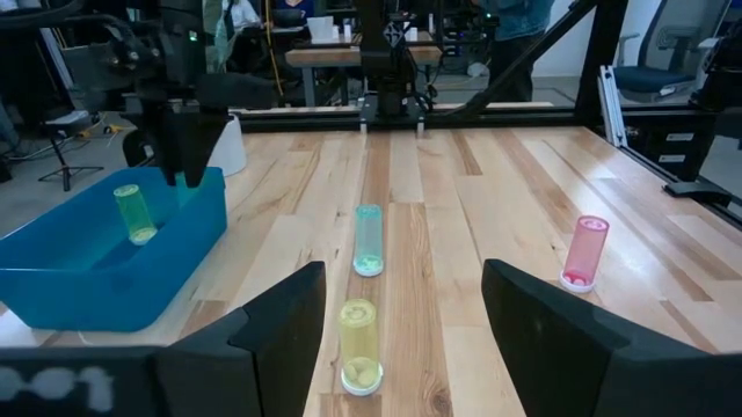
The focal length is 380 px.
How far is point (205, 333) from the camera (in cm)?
6.6
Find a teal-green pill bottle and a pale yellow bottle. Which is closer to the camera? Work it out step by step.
Teal-green pill bottle: at (130, 198), depth ≈ 37.6 cm
Pale yellow bottle: at (362, 371), depth ≈ 23.7 cm
Depths: 23.7 < 37.6
Closer: pale yellow bottle
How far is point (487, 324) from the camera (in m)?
0.29
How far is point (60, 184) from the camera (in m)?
3.00
